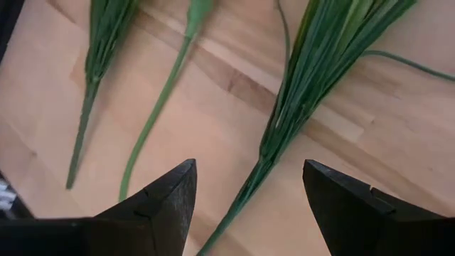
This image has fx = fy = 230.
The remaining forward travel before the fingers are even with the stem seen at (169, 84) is 7.9 cm.
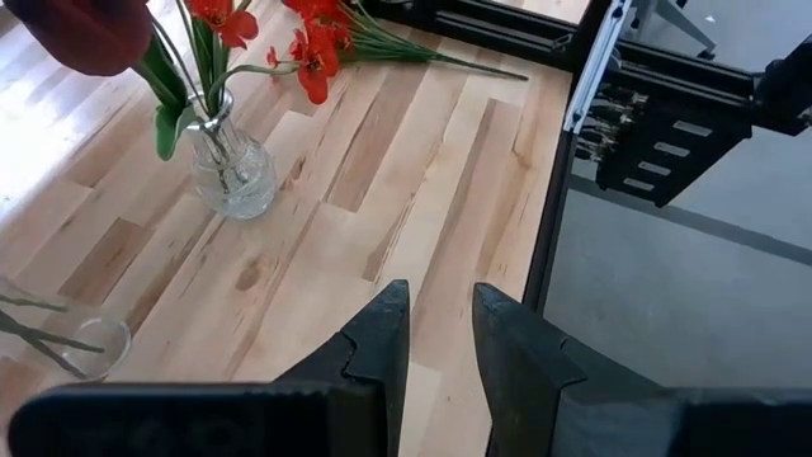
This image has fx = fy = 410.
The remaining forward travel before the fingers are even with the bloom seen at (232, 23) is 14.9 cm.
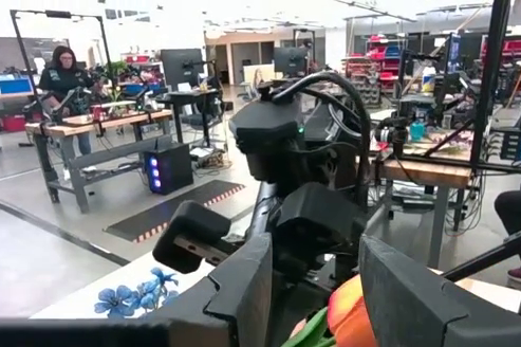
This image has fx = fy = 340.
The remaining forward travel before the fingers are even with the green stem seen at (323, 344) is 14.1 cm.
